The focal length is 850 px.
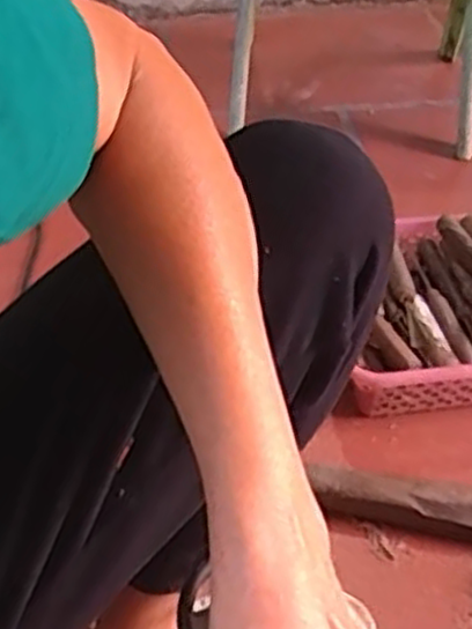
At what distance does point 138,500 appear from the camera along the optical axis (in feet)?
1.401

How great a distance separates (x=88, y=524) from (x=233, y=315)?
150 mm

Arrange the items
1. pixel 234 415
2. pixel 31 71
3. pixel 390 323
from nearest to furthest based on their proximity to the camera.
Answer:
pixel 31 71
pixel 234 415
pixel 390 323

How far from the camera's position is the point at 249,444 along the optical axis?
0.316m

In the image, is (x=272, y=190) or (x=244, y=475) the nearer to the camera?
(x=244, y=475)

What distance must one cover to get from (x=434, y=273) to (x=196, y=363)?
2.097 feet

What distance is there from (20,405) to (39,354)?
1.04 inches

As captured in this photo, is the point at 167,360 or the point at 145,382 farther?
the point at 145,382

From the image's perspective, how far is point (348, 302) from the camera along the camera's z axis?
0.409 metres

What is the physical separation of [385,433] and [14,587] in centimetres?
47.8

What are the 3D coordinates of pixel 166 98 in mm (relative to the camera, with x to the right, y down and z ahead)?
(-30, -93, 360)

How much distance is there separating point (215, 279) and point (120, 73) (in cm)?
9.8

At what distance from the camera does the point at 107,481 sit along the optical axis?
16.65 inches

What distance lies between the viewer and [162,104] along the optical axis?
0.357 meters

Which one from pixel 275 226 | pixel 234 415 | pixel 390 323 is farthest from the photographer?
pixel 390 323

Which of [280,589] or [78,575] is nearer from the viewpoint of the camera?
[280,589]

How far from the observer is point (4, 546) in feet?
1.414

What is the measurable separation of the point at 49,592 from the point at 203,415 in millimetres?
160

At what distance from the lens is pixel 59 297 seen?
1.405ft

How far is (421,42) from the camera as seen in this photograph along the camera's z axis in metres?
1.459

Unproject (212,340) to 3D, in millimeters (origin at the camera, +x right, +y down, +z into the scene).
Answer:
(-9, 9, 328)

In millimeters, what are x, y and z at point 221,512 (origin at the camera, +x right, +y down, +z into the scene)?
(-5, 68, 312)

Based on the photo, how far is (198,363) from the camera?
0.331m
